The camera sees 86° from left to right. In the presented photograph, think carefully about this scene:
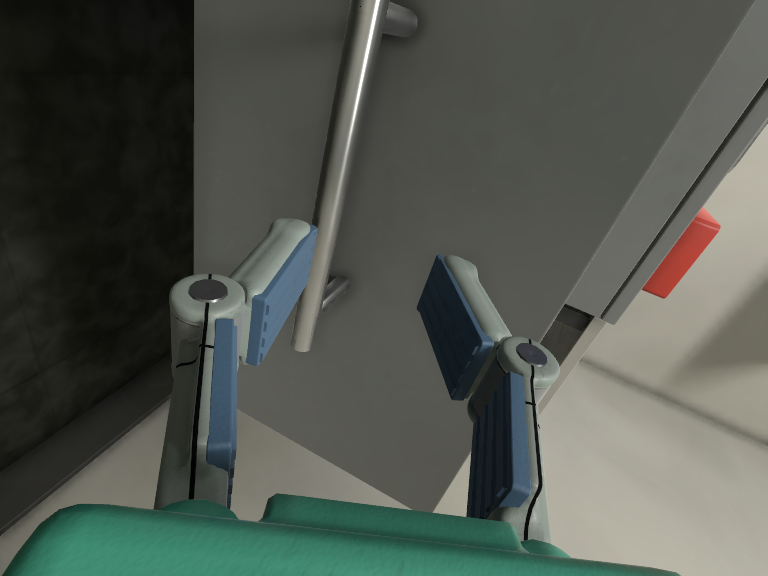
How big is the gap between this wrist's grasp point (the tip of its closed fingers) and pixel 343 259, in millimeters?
102

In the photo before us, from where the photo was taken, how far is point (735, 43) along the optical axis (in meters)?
0.433

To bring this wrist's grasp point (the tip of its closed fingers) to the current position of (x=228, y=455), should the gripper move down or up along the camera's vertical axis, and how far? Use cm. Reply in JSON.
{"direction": "down", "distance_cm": 2.6}

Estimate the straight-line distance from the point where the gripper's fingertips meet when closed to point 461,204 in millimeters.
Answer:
81

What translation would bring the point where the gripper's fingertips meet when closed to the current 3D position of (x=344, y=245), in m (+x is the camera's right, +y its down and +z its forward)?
(-0.017, -0.022, 0.095)

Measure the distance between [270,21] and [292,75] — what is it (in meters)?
0.023

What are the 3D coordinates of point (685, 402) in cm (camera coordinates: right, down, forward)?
(86.2, 32.7, 117.0)

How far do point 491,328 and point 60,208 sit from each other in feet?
2.013

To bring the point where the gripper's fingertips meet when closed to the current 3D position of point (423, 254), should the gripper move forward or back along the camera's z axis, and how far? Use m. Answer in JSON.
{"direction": "forward", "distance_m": 0.079}

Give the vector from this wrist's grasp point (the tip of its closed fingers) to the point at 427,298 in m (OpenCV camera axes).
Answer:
(0.019, 0.004, 0.007)

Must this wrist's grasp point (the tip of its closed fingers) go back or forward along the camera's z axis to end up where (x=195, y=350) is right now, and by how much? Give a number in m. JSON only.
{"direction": "back", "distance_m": 0.047}

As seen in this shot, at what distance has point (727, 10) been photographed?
12.8 centimetres

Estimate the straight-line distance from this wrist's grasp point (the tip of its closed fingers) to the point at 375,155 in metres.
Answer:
0.090

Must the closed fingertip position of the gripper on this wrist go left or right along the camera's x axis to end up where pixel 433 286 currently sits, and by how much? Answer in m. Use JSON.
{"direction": "right", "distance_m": 0.020}

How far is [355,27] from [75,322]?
67.3 centimetres

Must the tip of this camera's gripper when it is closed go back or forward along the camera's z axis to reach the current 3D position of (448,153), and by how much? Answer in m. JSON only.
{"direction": "forward", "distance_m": 0.053}

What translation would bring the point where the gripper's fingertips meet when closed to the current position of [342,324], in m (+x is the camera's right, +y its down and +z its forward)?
(-0.021, 0.023, 0.120)

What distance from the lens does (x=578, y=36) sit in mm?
145

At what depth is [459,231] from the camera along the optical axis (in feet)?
0.634

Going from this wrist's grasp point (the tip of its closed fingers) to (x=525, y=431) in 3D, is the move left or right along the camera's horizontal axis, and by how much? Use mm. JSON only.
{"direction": "right", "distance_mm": 32}
